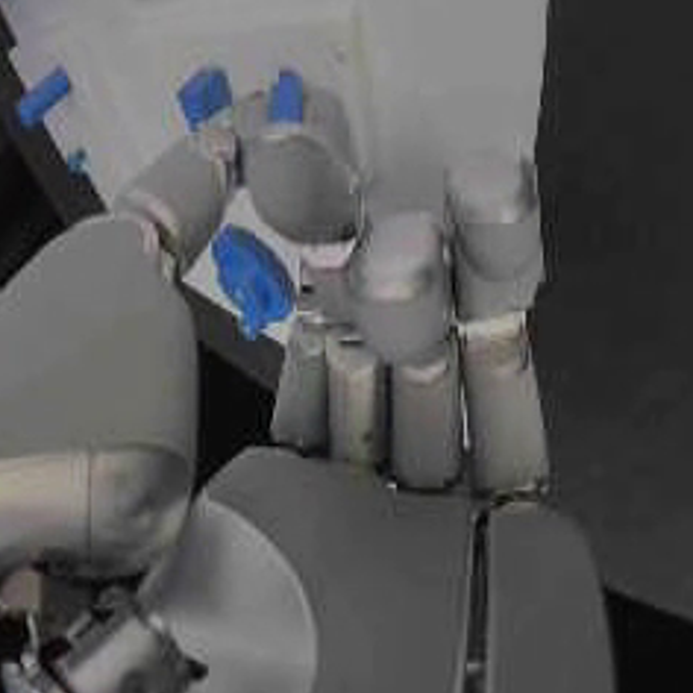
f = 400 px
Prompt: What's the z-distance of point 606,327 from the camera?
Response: 14.2 cm

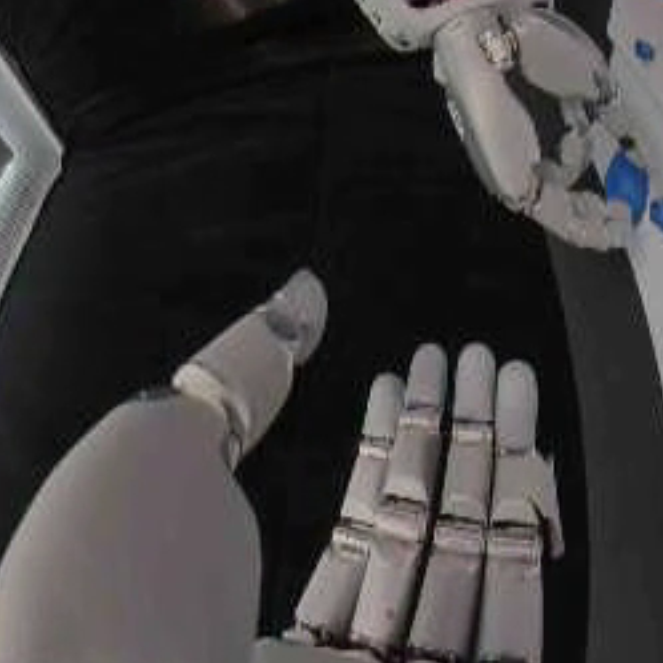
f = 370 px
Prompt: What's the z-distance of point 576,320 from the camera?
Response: 37.4 cm

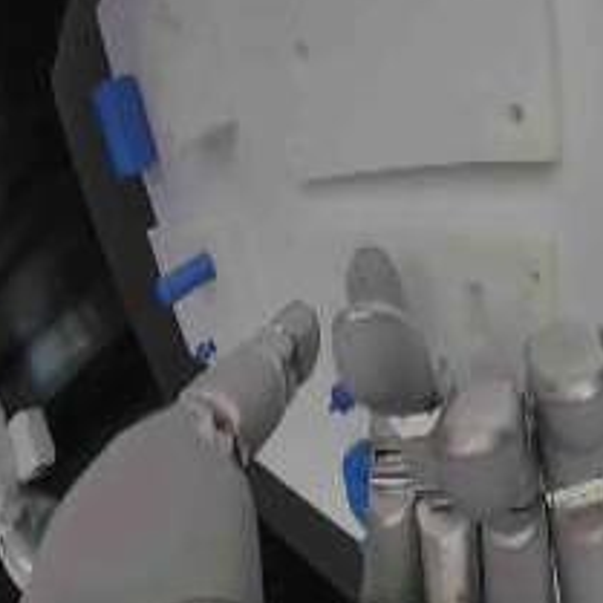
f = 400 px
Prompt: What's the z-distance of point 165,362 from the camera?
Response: 55.3 cm

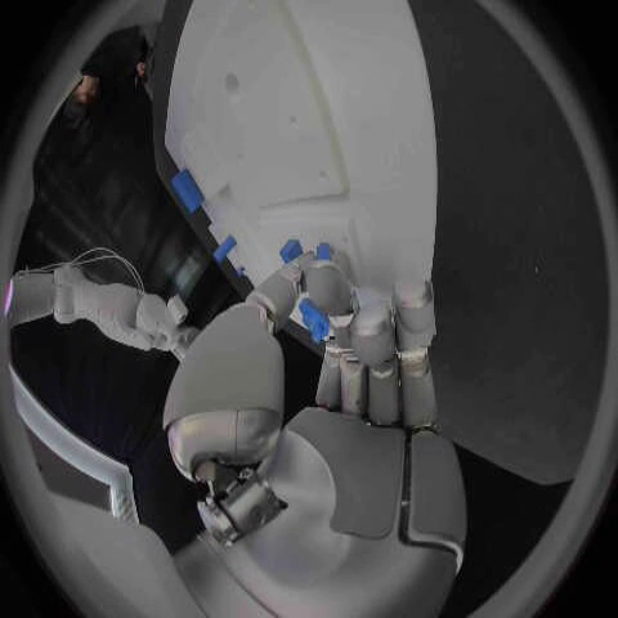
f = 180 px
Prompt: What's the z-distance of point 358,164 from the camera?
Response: 8.6 cm

